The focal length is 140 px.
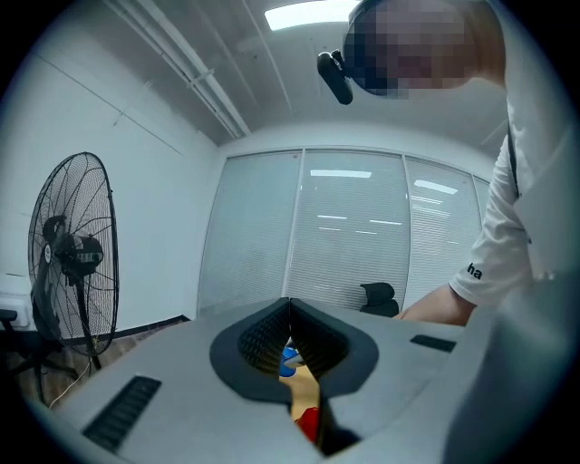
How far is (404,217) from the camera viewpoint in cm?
102.9

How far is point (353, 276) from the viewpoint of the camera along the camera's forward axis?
3.513 feet

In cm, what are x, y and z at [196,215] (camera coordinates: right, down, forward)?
(-117.0, -21.0, 152.8)

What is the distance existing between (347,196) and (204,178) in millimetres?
1771

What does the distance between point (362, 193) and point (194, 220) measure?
1903 millimetres

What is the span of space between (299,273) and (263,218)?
2.111 feet

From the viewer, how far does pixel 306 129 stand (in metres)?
1.440

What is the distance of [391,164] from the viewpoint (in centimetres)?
112.8

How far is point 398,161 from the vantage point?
3.651 feet

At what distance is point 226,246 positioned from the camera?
4.735ft

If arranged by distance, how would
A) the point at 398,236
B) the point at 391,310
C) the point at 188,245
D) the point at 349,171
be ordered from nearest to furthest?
the point at 391,310 → the point at 398,236 → the point at 349,171 → the point at 188,245

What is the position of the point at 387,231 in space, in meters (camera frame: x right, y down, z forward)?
(0.867, -0.002, 1.057)

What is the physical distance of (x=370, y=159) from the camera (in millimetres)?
1193

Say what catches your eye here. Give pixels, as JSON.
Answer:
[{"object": "ceiling light panel", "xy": [308, 14]}]

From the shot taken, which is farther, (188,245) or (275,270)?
(188,245)

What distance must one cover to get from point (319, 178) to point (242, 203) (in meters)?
0.872

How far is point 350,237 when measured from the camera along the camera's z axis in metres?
1.134

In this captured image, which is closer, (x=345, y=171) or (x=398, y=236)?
(x=398, y=236)
